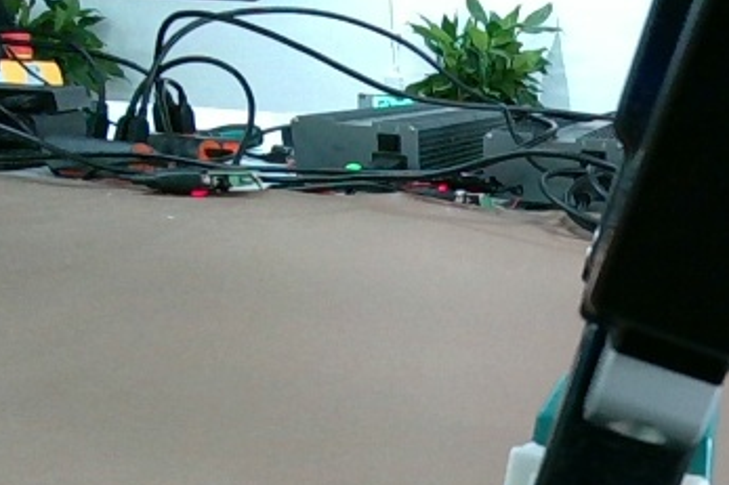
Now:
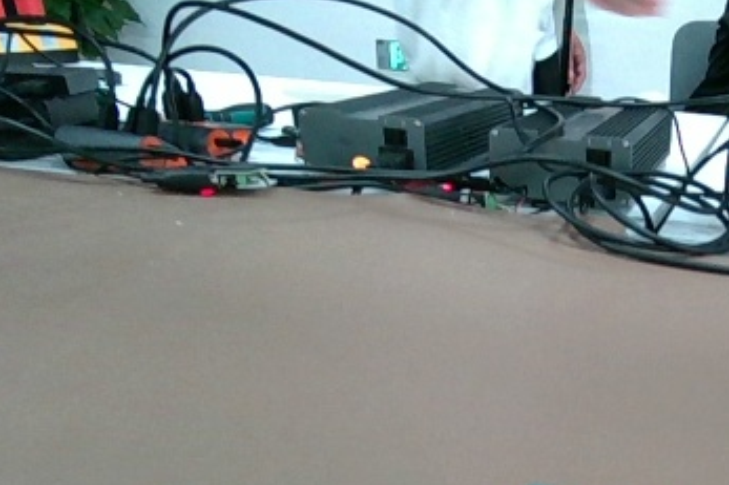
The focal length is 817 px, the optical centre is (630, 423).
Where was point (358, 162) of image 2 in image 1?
[351, 166]
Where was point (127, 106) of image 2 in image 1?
[116, 120]
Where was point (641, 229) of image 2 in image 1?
hidden
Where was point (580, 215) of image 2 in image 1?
[580, 208]
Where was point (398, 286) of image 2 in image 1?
[398, 265]
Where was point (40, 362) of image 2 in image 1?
[30, 323]
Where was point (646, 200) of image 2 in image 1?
hidden
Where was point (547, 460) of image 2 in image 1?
hidden
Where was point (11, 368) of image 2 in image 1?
out of view
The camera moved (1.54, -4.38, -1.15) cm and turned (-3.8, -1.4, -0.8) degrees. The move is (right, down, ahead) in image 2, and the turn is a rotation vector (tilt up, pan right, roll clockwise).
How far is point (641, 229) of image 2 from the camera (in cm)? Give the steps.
In image 1: hidden, so can't triangulate
Estimated depth ≈ 56.6 cm
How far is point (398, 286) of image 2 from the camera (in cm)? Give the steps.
In image 1: (398, 265)
Lens distortion: small
With the camera's turn undone = (398, 265) rotated by (3.8, 1.4, 0.8) degrees = (419, 206)
Disparity in y = 206 − 286 = -80 px
Pixels from centre = 206 − 423 = -217 px
Depth = (focal length × move down − pixels from centre × move ahead) / disparity = (817 × (-4.38) − (-217) × (-1.15)) / (-80) = (-3578.46 − 249.55) / (-80) = -3828.01 / (-80) = 47.9 cm
